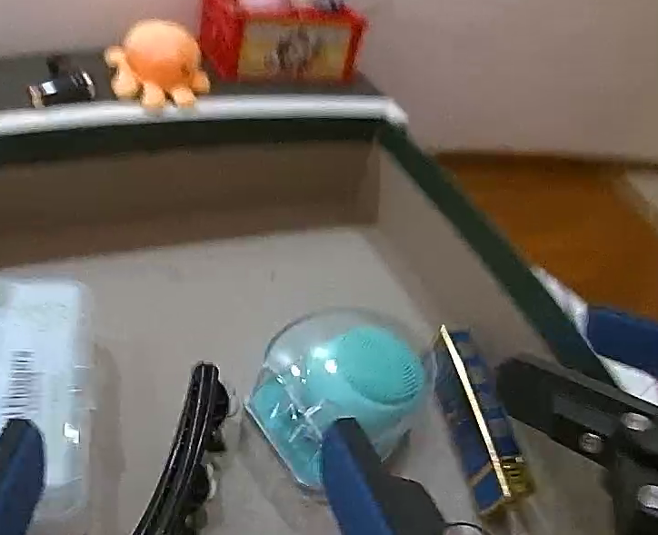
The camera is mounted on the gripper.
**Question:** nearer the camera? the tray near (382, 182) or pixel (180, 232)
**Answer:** Pretty sure it's pixel (180, 232).

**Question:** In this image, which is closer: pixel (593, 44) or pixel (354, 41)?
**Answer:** Should be pixel (354, 41).

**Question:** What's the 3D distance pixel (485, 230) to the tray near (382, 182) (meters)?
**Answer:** Just about 0.074 meters.

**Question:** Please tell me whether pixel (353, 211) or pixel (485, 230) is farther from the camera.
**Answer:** Pixel (353, 211), it's more distant.

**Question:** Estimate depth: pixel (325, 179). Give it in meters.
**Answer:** Pixel (325, 179) sits about 0.288 meters away.

